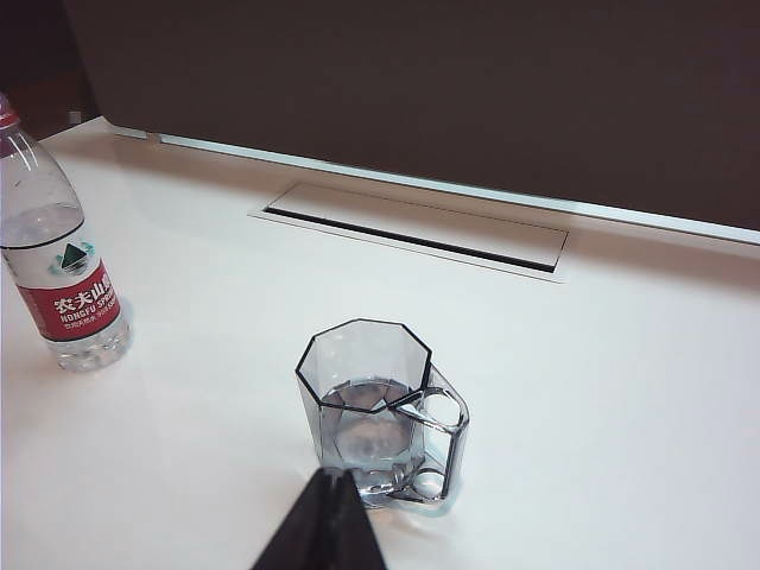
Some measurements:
**Question:** From the spot where the gripper fingertips meet, where is the bottle? I want three numbers in cm, along the camera axes x forward, y right, z down.
**Answer:** 30.4, -24.0, -6.3

**Question:** Work out the vector from the gripper's fingertips to the mug, giving x, y, z in cm along the camera axes x forward, y right, z down.
**Answer:** 28.3, -0.2, 3.1

